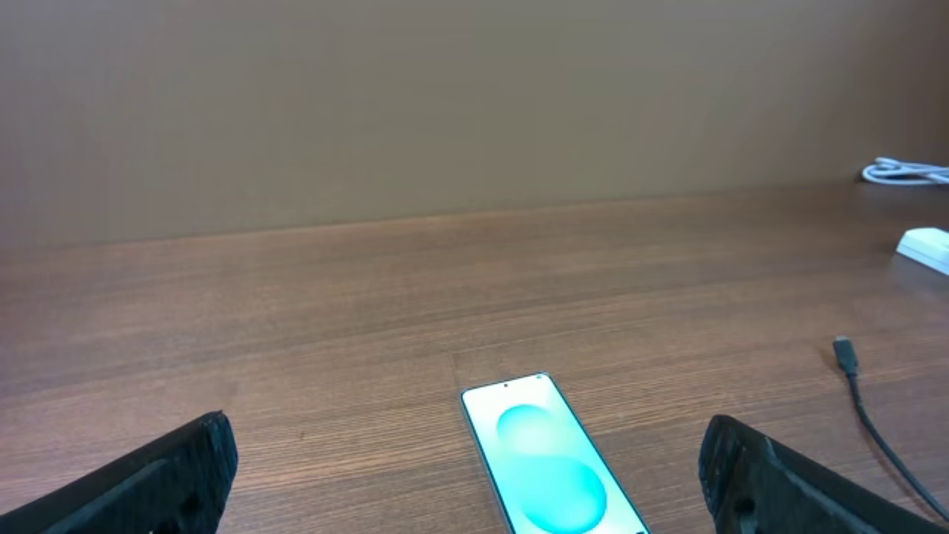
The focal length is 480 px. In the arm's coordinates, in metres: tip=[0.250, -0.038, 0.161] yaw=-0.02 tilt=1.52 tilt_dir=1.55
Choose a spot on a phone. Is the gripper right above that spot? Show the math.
Phone: at (561, 496)
Going straight down, the gripper lands: below the picture
Error right in the picture ≈ 0.050 m
Error up in the picture ≈ 0.107 m
Picture right, in the arm's axes = (cos(yaw), sin(yaw)) = (cos(-0.02), sin(-0.02)) = (1.000, -0.020)
Picture up, in the arm's axes = (-sin(yaw), cos(yaw)) = (0.020, 1.000)
Move = error right × picture right + error up × picture up = 0.050 × (1.000, -0.020) + 0.107 × (0.020, 1.000) = (0.052, 0.106) m
Goal = tip + move = (0.250, -0.038) + (0.052, 0.106) = (0.302, 0.068) m
Length of the move = √(0.052² + 0.106²) = 0.118 m
Lined up (within 0.02 m)? 0.118 ≥ 0.02, so no
